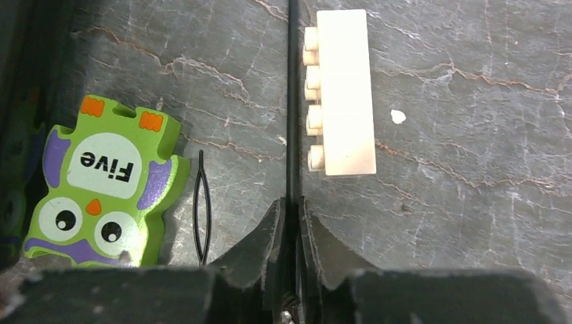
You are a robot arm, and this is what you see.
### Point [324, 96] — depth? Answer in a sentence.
As far as I can tell, point [324, 96] is 13.3 centimetres from the camera.

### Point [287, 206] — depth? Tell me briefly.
The camera sees point [287, 206] at a depth of 15.2 centimetres.

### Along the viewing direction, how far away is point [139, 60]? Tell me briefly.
The depth of point [139, 60] is 16.1 centimetres.

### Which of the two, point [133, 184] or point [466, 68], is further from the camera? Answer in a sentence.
Seen from the camera, of point [133, 184] and point [466, 68] the further one is point [466, 68].

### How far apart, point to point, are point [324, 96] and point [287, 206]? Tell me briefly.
Going straight from point [324, 96] to point [287, 206] covers 5.1 centimetres.

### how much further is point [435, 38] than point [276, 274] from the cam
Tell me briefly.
Depth-wise, point [435, 38] exceeds point [276, 274] by 8.1 centimetres.

